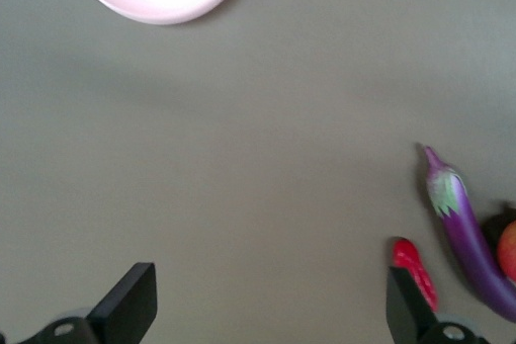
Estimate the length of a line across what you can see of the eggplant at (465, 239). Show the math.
True size ≈ 3.8 cm
Endpoints: (451, 247), (481, 231)
Size in the image = √((481 − 451)² + (247 − 231)²) = 34 px
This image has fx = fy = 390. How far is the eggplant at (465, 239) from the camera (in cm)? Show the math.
Depth = focal length × true size / size in the image = 390 × 3.8 / 34 = 43.6 cm
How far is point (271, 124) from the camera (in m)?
0.445
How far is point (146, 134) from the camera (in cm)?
46.0
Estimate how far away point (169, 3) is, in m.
0.404
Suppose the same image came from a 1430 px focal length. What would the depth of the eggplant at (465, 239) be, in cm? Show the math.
Depth = focal length × true size / size in the image = 1430 × 3.8 / 34 = 159.8 cm
